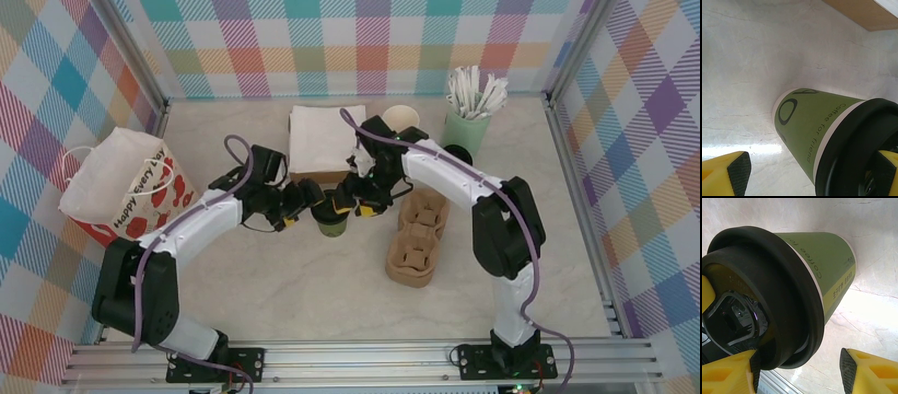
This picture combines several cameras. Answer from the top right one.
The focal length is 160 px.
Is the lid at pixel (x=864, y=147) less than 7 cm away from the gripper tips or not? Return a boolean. true
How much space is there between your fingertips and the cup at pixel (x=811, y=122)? 1.1 in
